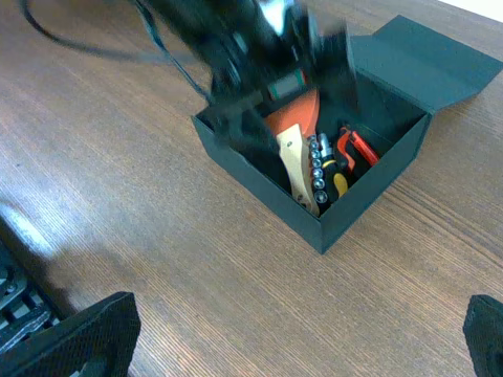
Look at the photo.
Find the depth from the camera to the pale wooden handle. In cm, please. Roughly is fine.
41

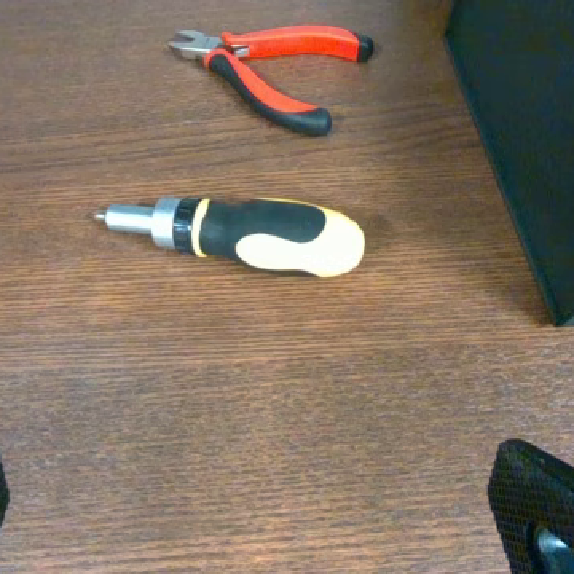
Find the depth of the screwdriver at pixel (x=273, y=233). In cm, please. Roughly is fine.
20

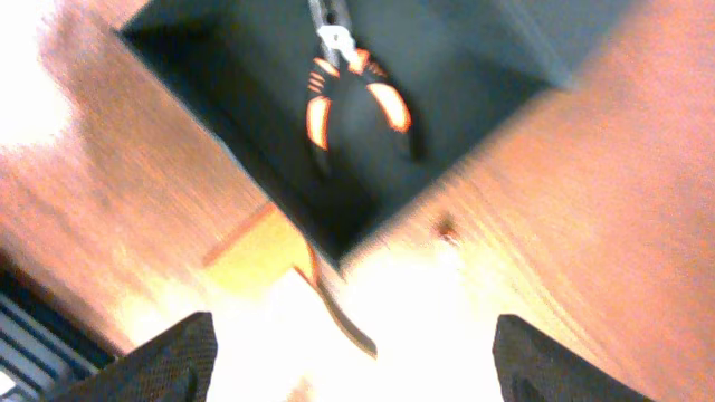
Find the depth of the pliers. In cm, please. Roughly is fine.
29

